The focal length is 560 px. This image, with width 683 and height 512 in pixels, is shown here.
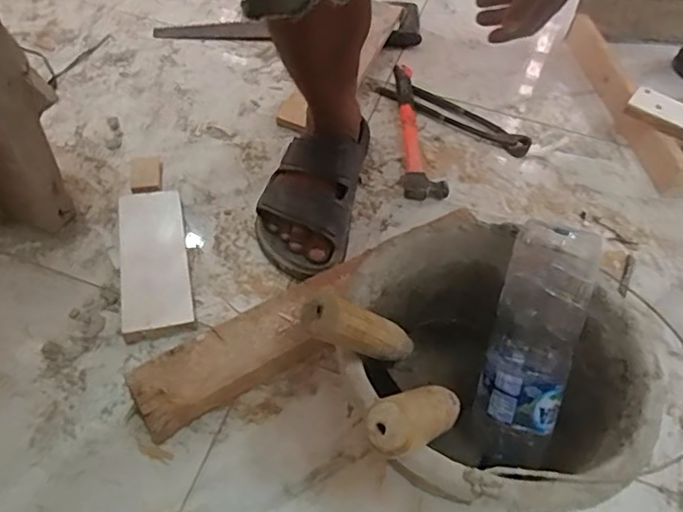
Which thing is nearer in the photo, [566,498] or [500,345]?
[566,498]

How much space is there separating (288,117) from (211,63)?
0.623 feet

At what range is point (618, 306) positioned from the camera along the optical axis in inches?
18.41

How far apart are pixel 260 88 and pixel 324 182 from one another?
0.921 ft

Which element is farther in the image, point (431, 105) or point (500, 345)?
point (431, 105)

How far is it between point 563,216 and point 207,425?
1.671ft

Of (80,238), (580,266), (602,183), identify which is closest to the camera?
(580,266)

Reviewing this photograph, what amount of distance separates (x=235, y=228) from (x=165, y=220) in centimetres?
8.2

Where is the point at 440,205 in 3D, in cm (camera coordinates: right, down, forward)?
(12.8, -6.7, 73.0)

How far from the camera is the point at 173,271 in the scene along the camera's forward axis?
60.8 centimetres

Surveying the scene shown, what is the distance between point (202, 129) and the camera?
0.773 metres

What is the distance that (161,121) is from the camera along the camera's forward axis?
2.530 feet

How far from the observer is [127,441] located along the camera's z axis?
513mm

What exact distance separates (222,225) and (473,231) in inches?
12.27

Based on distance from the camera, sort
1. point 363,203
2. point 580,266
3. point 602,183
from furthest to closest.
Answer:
point 602,183 > point 363,203 > point 580,266

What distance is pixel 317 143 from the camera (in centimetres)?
65.5

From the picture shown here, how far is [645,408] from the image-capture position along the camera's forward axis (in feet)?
1.366

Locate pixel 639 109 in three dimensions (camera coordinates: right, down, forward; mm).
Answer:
(424, -211, 805)

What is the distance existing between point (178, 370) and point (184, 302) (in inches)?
3.53

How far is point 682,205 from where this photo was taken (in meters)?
0.764

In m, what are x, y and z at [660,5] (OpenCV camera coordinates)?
(0.538, -0.426, 0.944)

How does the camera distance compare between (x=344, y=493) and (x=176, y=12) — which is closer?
(x=344, y=493)

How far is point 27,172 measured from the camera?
0.556m
